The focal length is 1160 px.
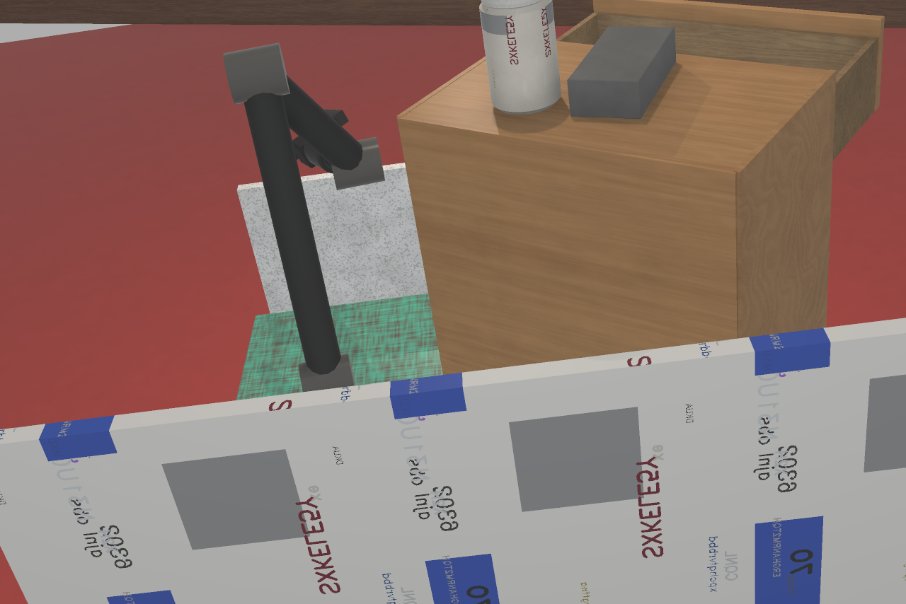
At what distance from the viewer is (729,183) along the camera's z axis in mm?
1112

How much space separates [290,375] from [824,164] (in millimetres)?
908

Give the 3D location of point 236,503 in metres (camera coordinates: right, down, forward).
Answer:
(-0.183, 0.170, 0.985)

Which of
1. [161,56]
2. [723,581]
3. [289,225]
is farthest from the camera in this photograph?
[161,56]

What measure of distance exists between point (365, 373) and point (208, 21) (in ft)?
14.31

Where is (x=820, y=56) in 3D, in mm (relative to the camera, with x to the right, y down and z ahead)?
(459, -307, 1454)

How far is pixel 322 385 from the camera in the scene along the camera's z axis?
1562 millimetres

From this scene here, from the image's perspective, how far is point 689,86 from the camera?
50.60 inches

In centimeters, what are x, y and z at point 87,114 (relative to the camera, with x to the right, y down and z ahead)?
(-156.1, -79.9, 496.7)

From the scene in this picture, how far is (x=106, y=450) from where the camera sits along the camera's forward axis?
0.95 metres

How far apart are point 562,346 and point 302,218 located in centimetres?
38.1

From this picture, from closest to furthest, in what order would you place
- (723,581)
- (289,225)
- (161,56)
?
(723,581)
(289,225)
(161,56)

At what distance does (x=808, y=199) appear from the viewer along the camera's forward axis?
1.28 meters

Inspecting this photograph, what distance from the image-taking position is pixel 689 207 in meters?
1.15

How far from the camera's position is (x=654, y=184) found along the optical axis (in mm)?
1164

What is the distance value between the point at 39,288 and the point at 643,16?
2.69 metres

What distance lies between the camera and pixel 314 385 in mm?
1562

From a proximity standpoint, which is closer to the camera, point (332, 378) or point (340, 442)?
point (340, 442)

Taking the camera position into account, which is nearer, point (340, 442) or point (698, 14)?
point (340, 442)

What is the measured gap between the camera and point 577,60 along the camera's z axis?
1.40 metres

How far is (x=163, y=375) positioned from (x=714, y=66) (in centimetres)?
222.9

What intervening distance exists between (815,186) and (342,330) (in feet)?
2.91

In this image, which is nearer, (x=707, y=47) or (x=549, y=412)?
(x=549, y=412)
